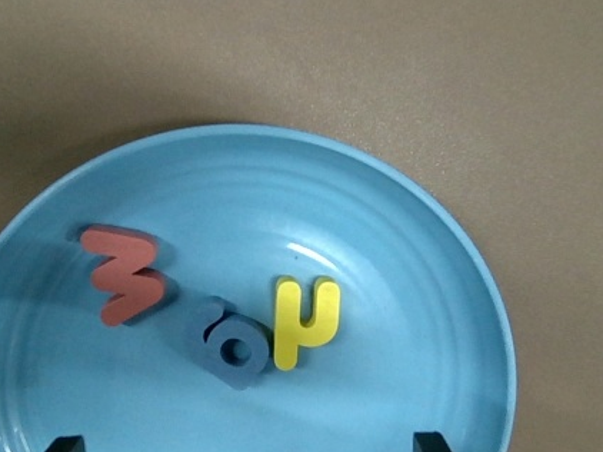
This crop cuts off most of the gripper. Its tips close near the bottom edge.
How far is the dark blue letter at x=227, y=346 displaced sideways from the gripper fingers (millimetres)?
11 millimetres left
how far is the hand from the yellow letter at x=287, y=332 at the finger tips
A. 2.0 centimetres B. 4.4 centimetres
B. 4.4 centimetres
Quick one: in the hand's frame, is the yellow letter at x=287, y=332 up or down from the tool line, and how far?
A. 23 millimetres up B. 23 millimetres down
A. 23 millimetres up
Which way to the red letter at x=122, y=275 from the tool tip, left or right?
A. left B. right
A. left
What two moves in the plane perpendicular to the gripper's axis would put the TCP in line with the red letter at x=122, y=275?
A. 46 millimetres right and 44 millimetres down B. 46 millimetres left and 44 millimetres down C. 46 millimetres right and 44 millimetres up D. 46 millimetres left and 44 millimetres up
D. 46 millimetres left and 44 millimetres up
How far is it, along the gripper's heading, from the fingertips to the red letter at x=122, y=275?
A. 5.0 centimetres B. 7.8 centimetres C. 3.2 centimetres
C. 3.2 centimetres
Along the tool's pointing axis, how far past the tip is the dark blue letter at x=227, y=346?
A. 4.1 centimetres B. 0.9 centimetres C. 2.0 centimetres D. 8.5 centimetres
A. 4.1 centimetres
